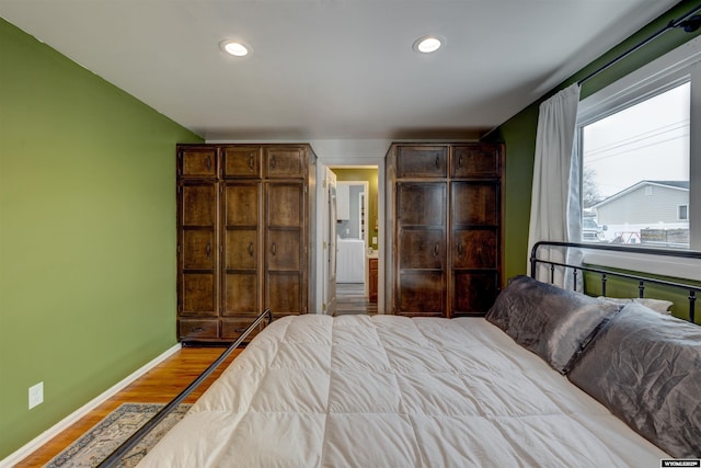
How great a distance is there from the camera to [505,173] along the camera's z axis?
3141 millimetres

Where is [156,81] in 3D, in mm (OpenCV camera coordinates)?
(-1581, -1238, 2285)

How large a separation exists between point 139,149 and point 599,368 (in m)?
3.63

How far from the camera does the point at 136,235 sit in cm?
263

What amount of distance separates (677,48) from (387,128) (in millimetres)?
2292

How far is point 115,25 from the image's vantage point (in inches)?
64.7

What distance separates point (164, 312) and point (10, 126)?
201cm

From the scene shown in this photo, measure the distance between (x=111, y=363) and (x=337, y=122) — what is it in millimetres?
3076

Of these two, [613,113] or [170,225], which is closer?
[613,113]

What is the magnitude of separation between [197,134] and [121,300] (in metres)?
2.16

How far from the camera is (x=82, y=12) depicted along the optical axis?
5.06 ft

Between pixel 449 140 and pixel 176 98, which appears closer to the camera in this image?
pixel 176 98

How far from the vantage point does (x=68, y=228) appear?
6.53 feet

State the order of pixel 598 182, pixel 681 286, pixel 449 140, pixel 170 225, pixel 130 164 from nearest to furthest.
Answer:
pixel 681 286 → pixel 598 182 → pixel 130 164 → pixel 170 225 → pixel 449 140

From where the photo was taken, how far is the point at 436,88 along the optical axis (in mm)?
2375

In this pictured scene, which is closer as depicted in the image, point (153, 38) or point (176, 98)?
point (153, 38)

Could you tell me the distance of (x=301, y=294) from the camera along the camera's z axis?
3182 millimetres

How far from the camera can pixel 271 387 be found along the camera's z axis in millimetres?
1178

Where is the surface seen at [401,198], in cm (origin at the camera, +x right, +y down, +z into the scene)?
(58, -40, 321)

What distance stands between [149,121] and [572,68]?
3.70 m

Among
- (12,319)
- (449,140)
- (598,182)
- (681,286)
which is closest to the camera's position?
(681,286)

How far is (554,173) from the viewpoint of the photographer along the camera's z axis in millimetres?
2223

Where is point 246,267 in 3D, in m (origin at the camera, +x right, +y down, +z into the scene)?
(-1.18, 0.39, 3.20)
